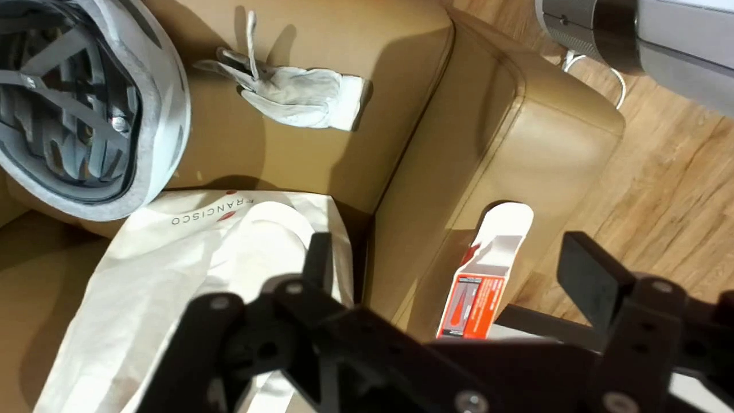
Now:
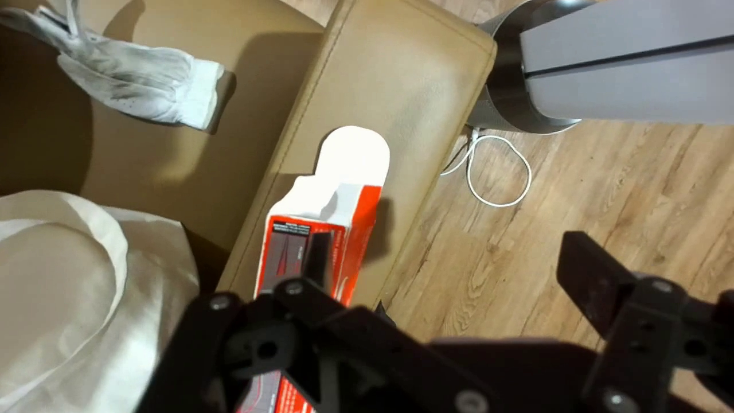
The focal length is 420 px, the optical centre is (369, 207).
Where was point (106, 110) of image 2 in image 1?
[275, 123]
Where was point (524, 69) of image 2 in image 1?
[638, 31]
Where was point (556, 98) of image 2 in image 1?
[669, 75]
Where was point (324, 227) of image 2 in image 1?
[491, 278]
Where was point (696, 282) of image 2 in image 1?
out of view
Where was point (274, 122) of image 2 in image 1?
[403, 115]
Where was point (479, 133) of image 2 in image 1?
[574, 50]
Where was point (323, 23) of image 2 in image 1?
out of view
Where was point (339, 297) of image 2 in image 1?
[496, 312]
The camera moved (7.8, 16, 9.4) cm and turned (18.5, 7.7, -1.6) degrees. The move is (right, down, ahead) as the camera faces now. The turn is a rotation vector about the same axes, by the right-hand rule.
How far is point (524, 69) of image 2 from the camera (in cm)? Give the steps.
Same point in image 1: (638, 31)
Lens distortion: small
Corrected for the turn = (638, 31) rotated by (-18.5, -7.7, 1.6) degrees = (551, 188)
Parallax in y = 188 - 69 = 119 px
Pixels from centre = 188 - 207 = -19 px
Depth = (focal length * move down - pixels from centre * move ahead) / parallax = (420 * 16 - (-19) * 9.4) / 119 = (6720 - (-178.6)) / 119 = 6898.6 / 119 = 58.0 cm
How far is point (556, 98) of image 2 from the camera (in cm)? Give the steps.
Same point in image 1: (669, 75)
Lens distortion: small
Corrected for the turn = (669, 75) rotated by (-18.5, -7.7, 1.6) degrees = (582, 226)
Parallax in y = 226 - 98 = 128 px
Pixels from centre = 226 - 207 = 19 px
Depth = (focal length * move down - pixels from centre * move ahead) / parallax = (420 * 16 - 19 * 9.4) / 128 = (6720 - 178.6) / 128 = 6541.4 / 128 = 51.1 cm
